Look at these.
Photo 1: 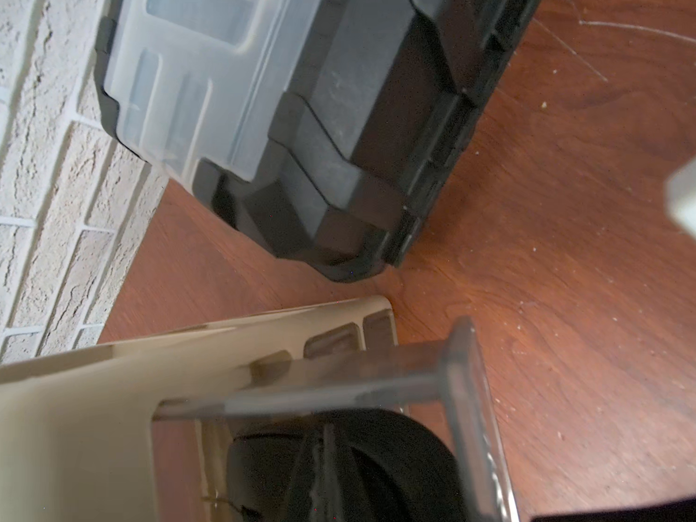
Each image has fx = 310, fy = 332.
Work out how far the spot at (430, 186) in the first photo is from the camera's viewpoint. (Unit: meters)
It's about 0.190 metres away.
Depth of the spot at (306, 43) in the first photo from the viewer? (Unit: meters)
Maybe 0.118 metres.
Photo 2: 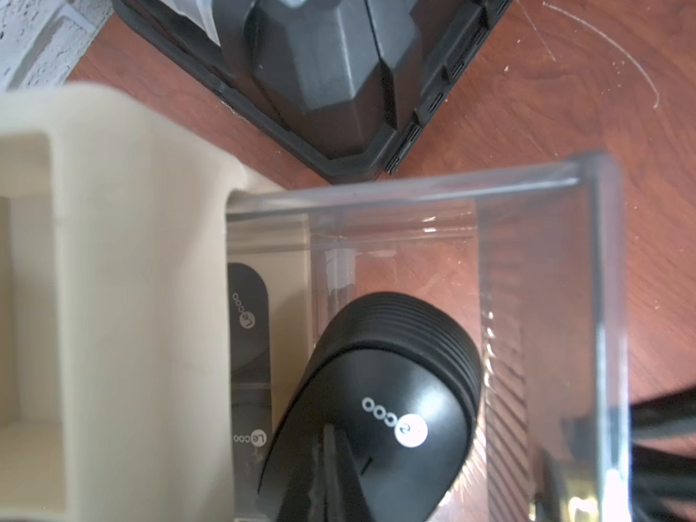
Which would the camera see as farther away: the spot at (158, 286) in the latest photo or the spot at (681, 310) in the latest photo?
the spot at (681, 310) in the latest photo
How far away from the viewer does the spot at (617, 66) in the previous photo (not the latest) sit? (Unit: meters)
Looks like 0.227 metres.
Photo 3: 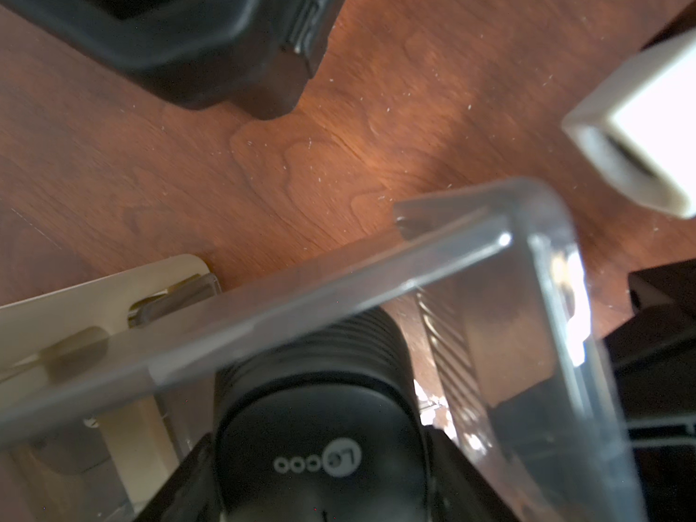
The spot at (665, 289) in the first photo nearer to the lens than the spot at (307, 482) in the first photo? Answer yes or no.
No
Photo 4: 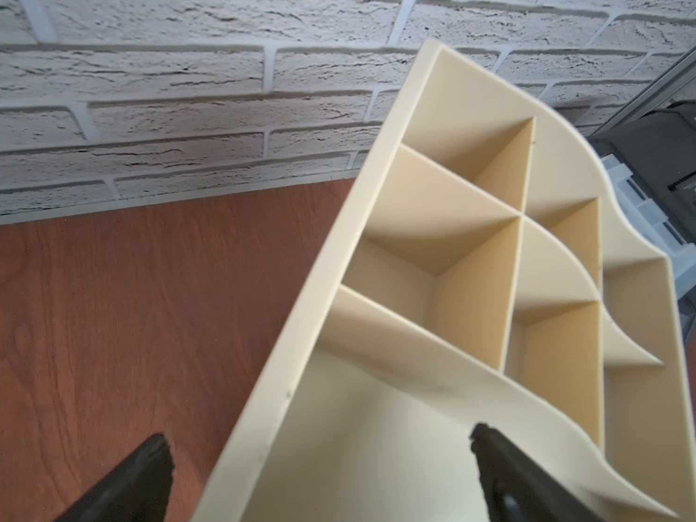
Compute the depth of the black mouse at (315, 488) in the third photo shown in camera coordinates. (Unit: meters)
That's 0.080 metres.
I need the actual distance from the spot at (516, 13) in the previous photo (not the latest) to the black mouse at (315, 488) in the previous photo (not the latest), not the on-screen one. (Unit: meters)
That's roughly 0.212 metres.
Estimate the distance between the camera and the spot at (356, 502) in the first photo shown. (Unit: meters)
The depth is 0.066 metres.
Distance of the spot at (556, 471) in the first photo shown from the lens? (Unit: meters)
Looks like 0.241 metres.
